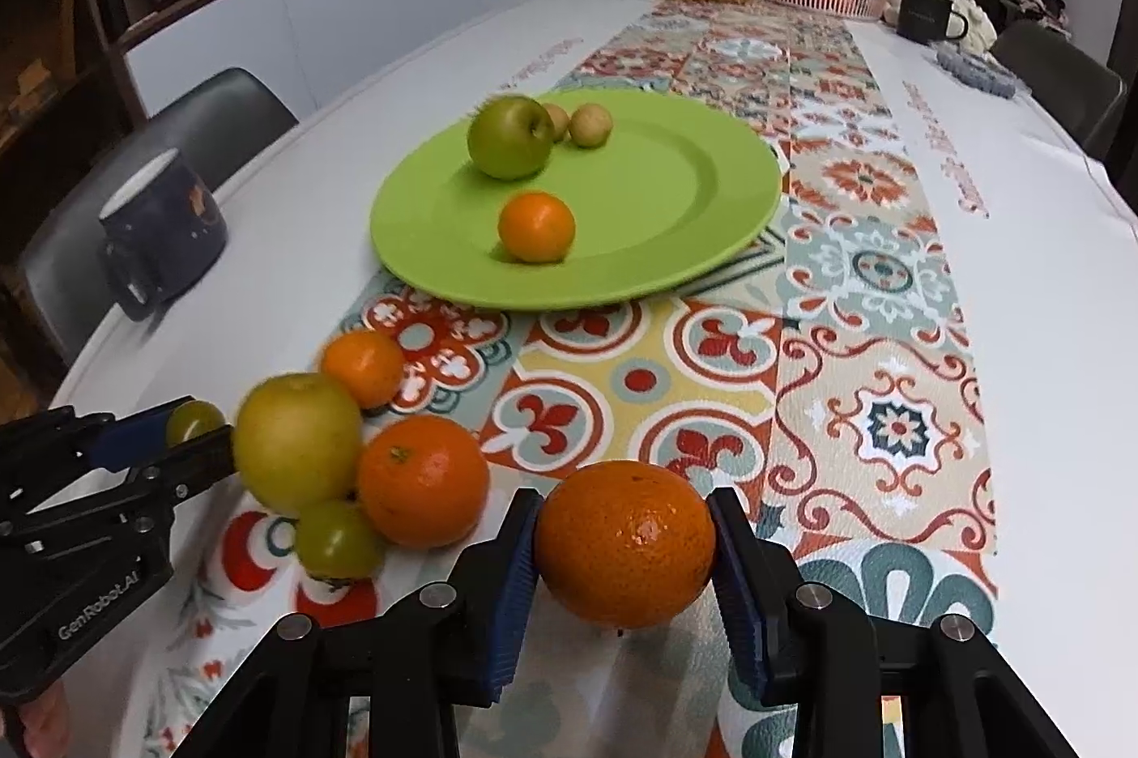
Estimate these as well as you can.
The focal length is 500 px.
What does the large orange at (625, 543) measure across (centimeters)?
3.9 centimeters
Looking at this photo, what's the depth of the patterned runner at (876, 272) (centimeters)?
21.7 centimeters
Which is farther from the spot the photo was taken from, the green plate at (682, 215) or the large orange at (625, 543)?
the green plate
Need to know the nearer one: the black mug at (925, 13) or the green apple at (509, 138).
the green apple
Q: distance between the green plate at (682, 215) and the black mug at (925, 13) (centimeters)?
70.1 centimeters
